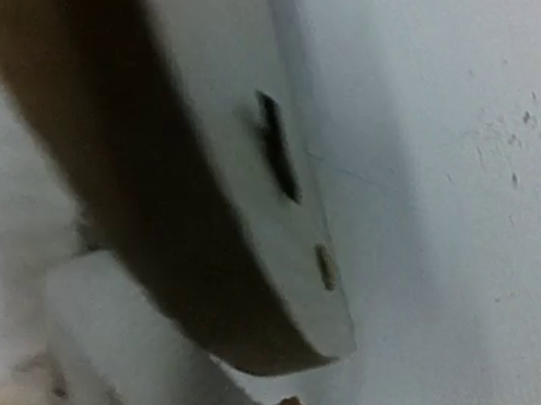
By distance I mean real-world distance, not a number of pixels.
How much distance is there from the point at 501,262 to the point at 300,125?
0.378ft

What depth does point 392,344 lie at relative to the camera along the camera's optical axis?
21.2 cm

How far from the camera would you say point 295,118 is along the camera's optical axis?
0.249 metres

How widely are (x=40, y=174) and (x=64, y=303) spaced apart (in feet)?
0.088

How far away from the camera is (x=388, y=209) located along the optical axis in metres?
0.228

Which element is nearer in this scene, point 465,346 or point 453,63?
point 465,346

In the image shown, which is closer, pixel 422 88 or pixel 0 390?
pixel 0 390

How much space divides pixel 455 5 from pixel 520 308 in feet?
0.530

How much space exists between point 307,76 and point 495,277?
0.440 feet

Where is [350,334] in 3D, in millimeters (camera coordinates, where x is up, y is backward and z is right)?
(-58, -217, 34)

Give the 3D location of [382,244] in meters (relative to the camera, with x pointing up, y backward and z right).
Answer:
(-0.019, -0.225, 0.050)

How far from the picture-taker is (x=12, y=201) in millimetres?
97

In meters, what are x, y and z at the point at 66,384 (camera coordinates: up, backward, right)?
(-0.039, -0.099, -0.044)

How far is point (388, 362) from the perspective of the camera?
21.1 cm

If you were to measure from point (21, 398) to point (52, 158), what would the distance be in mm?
53

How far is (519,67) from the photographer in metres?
0.233

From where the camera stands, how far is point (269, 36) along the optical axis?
10.00 inches

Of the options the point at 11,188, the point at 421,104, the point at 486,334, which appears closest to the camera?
the point at 11,188

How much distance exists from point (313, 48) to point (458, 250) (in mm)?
126

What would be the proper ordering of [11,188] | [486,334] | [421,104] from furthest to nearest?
[421,104]
[486,334]
[11,188]

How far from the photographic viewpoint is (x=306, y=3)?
267mm

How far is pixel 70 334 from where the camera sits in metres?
0.098

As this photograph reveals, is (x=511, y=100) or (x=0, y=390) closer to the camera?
(x=0, y=390)
